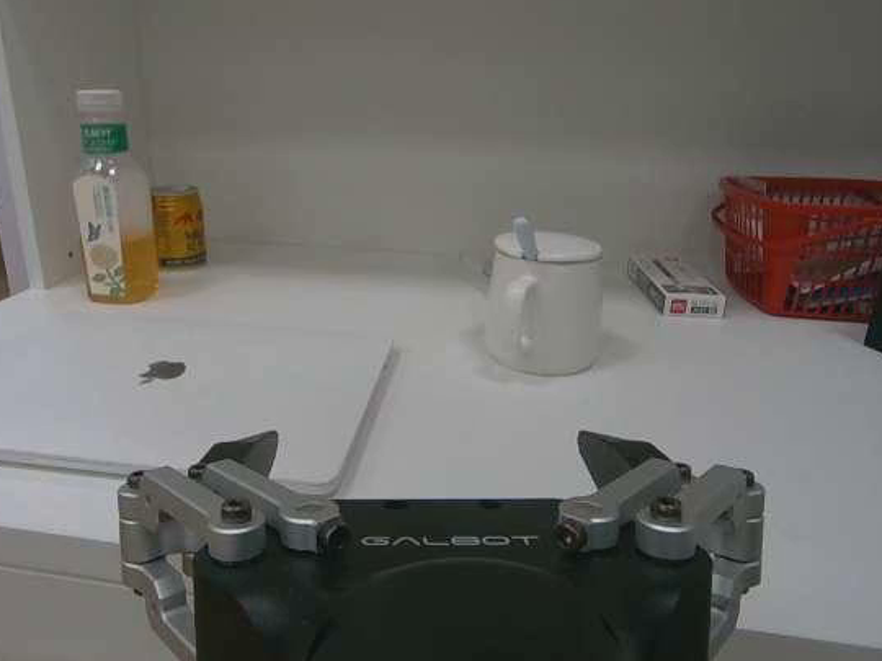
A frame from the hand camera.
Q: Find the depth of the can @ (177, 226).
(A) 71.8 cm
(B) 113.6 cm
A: A
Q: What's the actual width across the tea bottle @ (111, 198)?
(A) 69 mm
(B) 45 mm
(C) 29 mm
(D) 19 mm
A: A
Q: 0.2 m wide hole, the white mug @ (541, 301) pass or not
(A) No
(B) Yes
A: B
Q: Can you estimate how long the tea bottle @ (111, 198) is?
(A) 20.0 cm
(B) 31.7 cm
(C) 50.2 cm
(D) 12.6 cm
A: A
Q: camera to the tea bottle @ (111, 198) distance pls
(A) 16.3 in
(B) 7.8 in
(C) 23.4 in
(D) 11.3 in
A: C
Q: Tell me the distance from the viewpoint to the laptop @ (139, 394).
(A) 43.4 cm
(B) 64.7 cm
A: A
